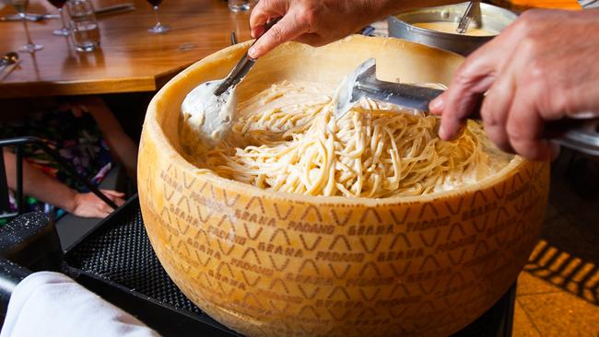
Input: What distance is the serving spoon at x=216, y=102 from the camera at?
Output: Approximately 32.0 inches
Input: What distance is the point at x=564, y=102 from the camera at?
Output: Approximately 22.1 inches
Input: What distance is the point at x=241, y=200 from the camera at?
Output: Approximately 25.0 inches
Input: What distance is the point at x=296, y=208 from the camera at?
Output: Approximately 24.6 inches
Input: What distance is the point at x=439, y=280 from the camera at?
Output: Approximately 25.6 inches
